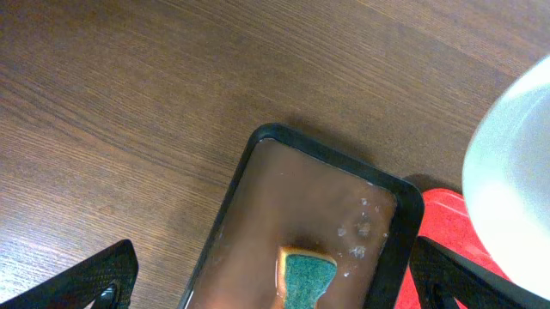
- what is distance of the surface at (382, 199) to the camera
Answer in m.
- Around 0.310 m.
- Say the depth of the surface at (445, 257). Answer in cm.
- The camera is 7.7 cm from the surface at (445, 257).
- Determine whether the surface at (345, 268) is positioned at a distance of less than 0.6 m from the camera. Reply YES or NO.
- YES
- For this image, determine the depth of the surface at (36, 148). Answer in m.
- Roughly 0.258 m from the viewpoint.
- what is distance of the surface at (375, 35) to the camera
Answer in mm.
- I'd estimate 339 mm.
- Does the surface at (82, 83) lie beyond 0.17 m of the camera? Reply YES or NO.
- YES
